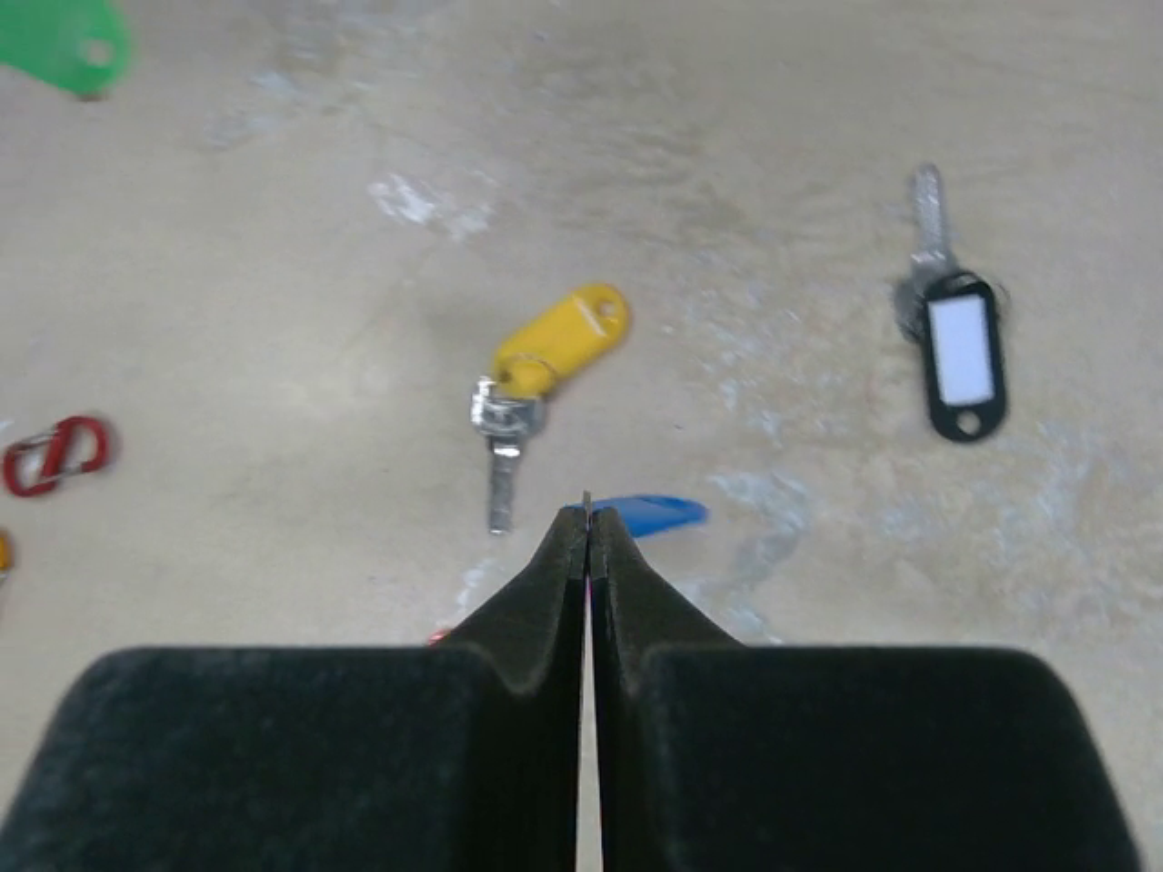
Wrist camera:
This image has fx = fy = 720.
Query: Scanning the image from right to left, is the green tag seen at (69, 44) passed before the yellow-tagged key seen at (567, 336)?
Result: No.
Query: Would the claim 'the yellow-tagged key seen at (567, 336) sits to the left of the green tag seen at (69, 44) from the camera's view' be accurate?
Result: No.
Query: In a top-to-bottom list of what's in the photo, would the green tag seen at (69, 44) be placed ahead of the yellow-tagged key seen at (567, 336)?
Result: Yes.
